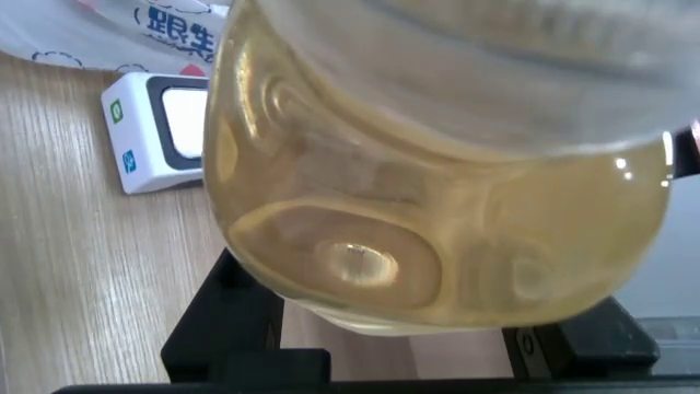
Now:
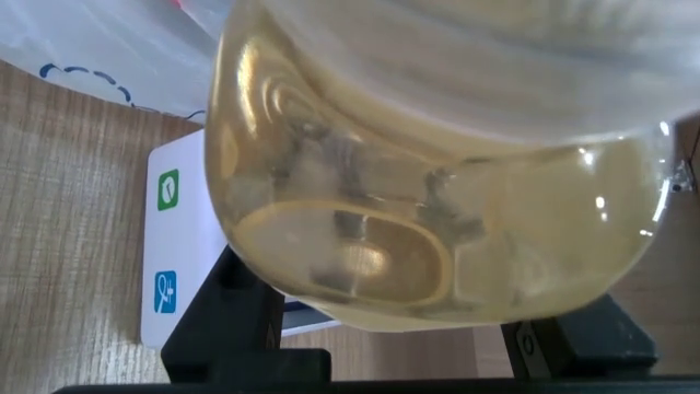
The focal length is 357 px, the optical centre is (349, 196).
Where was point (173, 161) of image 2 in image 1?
[115, 95]
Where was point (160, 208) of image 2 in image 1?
[115, 121]
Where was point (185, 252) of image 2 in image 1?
[133, 137]
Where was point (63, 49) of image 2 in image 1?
[42, 44]
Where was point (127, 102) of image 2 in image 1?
[80, 66]
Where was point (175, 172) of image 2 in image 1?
[117, 100]
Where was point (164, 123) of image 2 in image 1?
[104, 75]
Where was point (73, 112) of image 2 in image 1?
[52, 77]
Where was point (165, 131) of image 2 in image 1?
[106, 80]
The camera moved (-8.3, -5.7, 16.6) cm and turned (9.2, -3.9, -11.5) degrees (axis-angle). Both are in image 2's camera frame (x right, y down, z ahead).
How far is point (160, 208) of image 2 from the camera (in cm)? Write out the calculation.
In image 1: (115, 121)
Lens distortion: small
With the camera's turn undone = (115, 121) rotated by (-9.2, 3.9, 11.5) degrees = (167, 141)
Parallax in y = 141 - 208 = -67 px
Pixels from centre = 141 - 196 = -55 px
Depth = (focal length * move down - pixels from centre * move ahead) / parallax = (357 * (-5.7) - (-55) * 16.6) / (-67) = (-2034.9 - (-913)) / (-67) = -1121.9 / (-67) = 16.7 cm
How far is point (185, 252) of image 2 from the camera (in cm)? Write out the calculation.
In image 1: (133, 137)
Lens distortion: small
With the camera's turn undone = (133, 137) rotated by (-9.2, 3.9, 11.5) degrees = (178, 159)
Parallax in y = 159 - 252 = -93 px
Pixels from centre = 159 - 196 = -37 px
Depth = (focal length * move down - pixels from centre * move ahead) / parallax = (357 * (-5.7) - (-37) * 16.6) / (-93) = (-2034.9 - (-614.2)) / (-93) = -1420.7 / (-93) = 15.3 cm
